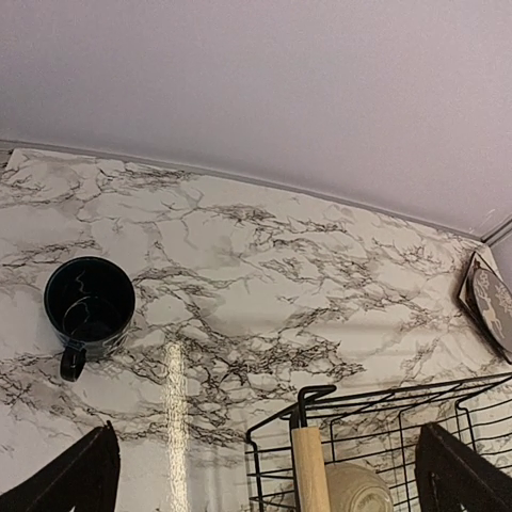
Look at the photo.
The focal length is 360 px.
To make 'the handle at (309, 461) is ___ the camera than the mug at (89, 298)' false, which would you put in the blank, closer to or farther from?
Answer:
farther from
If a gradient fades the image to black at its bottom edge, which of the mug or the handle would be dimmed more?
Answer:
the handle
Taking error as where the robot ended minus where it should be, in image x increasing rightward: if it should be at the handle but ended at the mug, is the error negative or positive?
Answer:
negative
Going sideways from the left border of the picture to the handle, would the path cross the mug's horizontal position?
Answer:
yes
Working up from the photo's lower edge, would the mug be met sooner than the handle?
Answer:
no
